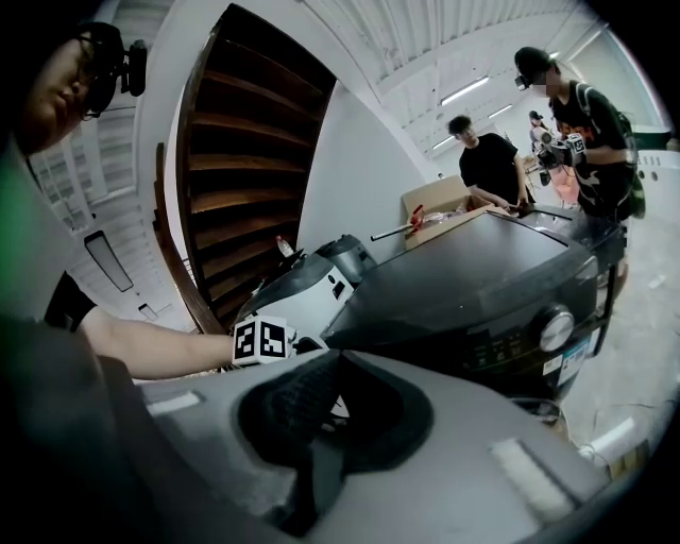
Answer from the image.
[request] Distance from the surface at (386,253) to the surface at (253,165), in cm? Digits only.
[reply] 155.7
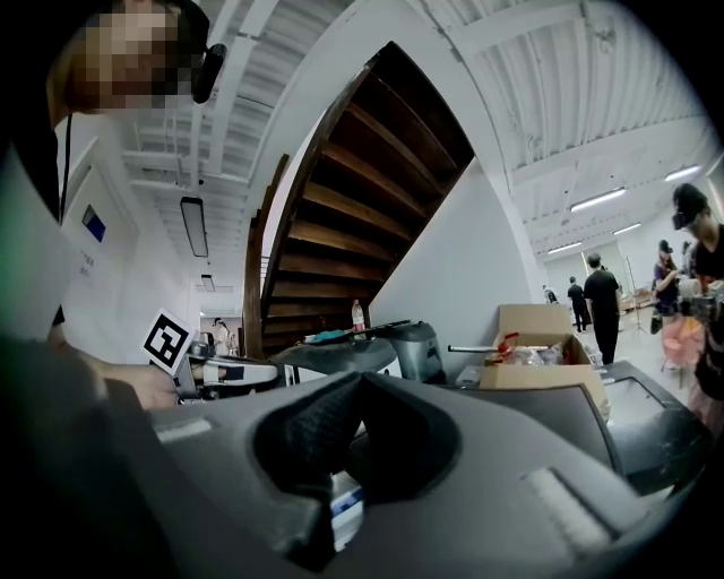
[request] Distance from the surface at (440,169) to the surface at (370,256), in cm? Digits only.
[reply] 109.7
